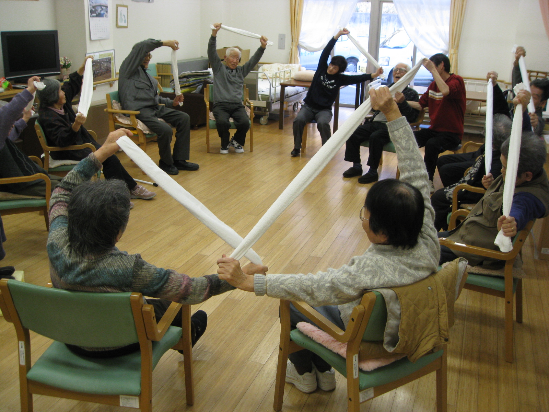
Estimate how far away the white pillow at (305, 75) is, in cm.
688.3
